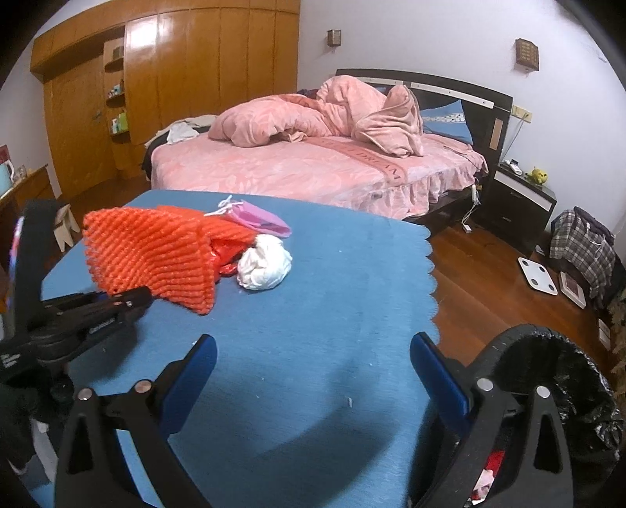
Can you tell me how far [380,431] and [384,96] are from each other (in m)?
1.42

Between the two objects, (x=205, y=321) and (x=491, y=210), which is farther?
(x=491, y=210)

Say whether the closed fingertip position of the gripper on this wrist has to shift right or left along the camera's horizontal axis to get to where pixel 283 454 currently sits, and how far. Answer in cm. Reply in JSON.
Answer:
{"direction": "left", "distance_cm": 2.1}

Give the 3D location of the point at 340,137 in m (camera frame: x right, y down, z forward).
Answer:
(0.131, -0.625, 1.043)

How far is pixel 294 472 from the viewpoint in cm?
11.3

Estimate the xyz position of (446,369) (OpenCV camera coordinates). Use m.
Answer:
(0.050, 0.038, 0.074)

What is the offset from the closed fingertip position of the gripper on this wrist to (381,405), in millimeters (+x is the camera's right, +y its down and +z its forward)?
(49, 67, 23)

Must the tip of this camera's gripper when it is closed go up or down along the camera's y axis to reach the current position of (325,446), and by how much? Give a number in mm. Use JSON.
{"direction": "down", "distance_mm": 84}

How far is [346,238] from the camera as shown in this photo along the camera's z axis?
1.015 feet

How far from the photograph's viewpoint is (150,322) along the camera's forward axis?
0.19 meters

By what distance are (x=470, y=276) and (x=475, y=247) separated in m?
0.32

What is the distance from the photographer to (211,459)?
11.2 cm

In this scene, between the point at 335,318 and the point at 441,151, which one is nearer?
the point at 335,318

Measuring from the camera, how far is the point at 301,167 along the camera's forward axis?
675 mm

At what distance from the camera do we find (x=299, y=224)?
330 millimetres

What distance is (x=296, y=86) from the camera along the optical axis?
281.1cm

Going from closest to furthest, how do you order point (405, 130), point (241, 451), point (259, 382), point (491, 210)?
point (241, 451) → point (259, 382) → point (405, 130) → point (491, 210)

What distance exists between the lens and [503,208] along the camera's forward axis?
1.21m

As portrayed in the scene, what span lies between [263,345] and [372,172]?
0.68 metres

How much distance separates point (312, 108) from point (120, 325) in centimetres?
124.5

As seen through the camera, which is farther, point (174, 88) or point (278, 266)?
point (174, 88)

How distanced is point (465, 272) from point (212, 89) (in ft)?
10.47

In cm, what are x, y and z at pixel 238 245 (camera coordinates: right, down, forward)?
(-7.6, -2.1, 23.8)

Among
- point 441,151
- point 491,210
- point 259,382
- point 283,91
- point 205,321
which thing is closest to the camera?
point 259,382

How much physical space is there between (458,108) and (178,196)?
1989mm

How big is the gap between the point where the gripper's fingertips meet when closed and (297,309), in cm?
9.2

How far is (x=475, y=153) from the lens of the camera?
4.222 ft
